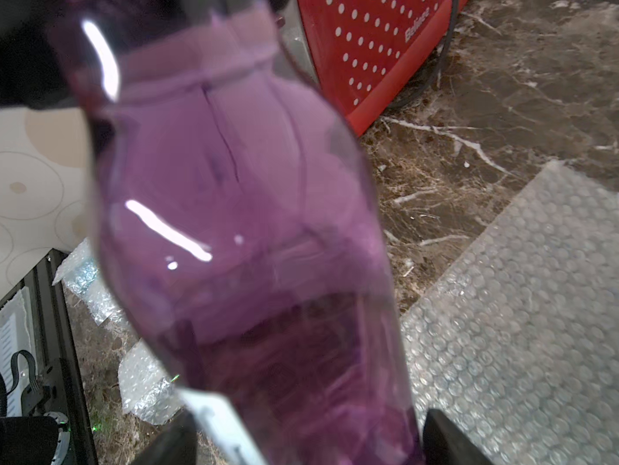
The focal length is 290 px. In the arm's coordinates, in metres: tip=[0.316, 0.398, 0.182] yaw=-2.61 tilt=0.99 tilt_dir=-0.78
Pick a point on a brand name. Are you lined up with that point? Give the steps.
Brand name: pixel (419, 22)
Spot straight below the gripper: (309, 427)
Error right in the image: about 0.085 m
Error up in the image: about 0.364 m
Image right, in the arm's axes = (cos(yaw), sin(yaw)) = (cos(-2.61), sin(-2.61)) = (-0.862, -0.507)
Image up, in the arm's axes = (-sin(yaw), cos(yaw)) = (0.507, -0.862)
Move = error right * image right + error up * image up = 0.085 * (-0.862, -0.507) + 0.364 * (0.507, -0.862) = (0.111, -0.357) m
Goal = tip + move = (0.316, 0.398) + (0.111, -0.357) = (0.427, 0.041) m
Length of the move = sqrt(0.111^2 + (-0.357)^2) = 0.374 m
Lined up (within 0.02 m)? 0.374 >= 0.02, so no
